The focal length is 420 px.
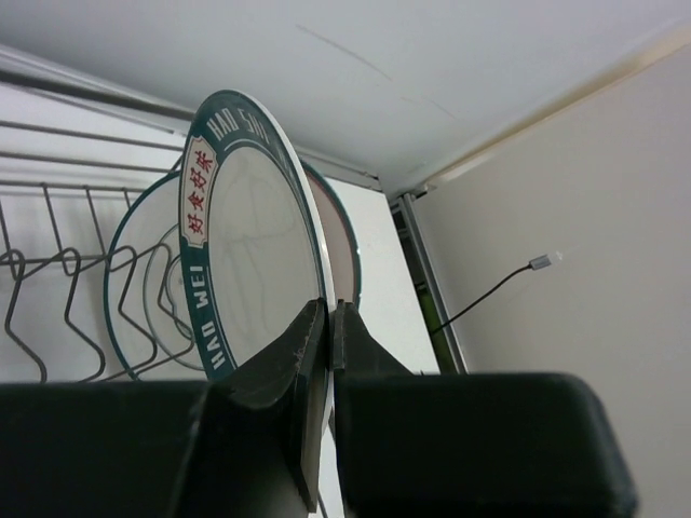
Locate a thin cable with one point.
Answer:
(485,296)

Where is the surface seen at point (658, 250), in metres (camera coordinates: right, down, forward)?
(0.508, -0.014, 0.689)

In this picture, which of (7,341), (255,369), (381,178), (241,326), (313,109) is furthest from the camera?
(381,178)

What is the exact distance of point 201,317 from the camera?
232 mm

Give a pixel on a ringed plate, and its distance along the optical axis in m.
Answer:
[135,297], 0.324 m

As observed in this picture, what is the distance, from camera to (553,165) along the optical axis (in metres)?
0.798

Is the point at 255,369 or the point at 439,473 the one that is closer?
the point at 439,473

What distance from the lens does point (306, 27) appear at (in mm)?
467

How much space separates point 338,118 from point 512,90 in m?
0.308

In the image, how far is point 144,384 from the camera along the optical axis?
0.034 m

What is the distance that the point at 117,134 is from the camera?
15.95 inches

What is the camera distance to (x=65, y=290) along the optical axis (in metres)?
0.318

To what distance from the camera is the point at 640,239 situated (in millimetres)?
705

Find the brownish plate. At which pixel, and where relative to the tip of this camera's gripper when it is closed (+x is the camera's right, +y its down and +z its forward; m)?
[346, 254], offset (0.004, -0.022, 0.130)

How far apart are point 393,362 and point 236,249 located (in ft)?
0.442

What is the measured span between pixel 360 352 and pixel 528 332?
31.78 inches

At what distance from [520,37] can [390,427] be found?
68.4cm

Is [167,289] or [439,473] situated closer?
[439,473]

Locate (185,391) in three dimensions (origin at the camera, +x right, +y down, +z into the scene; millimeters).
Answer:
(-13, 11, 34)

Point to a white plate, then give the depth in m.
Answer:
[260,260], 0.191 m

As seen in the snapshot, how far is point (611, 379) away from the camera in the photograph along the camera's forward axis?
28.55 inches
